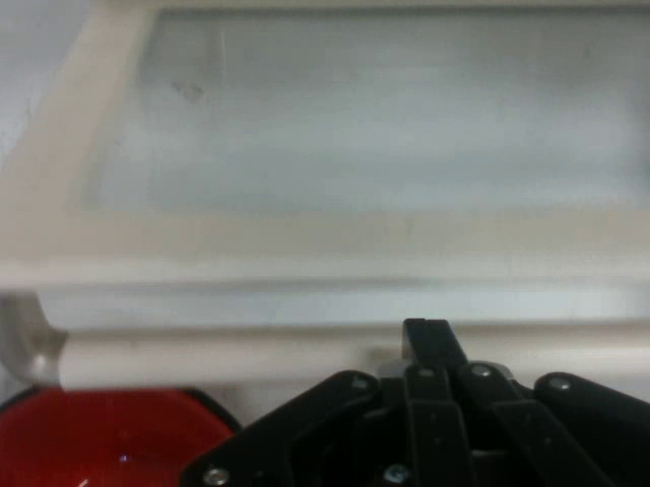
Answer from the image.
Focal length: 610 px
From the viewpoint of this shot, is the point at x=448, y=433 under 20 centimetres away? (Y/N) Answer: Y
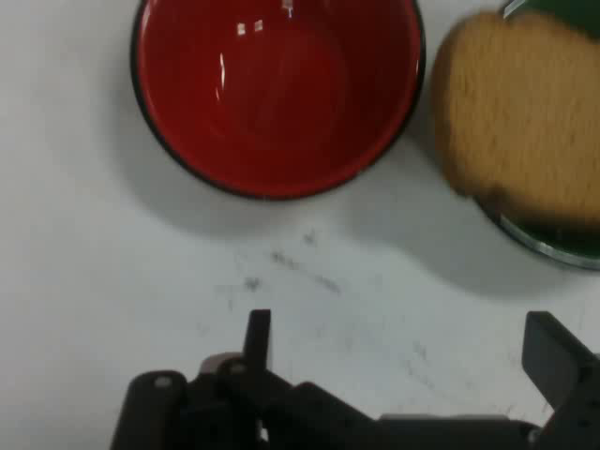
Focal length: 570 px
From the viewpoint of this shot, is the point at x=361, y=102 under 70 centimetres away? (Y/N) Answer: Y
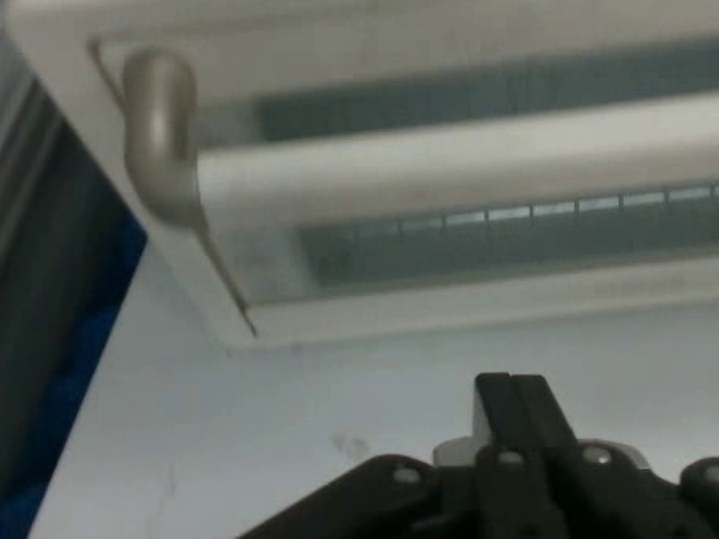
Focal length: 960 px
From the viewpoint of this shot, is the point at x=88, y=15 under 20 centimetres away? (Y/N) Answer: N
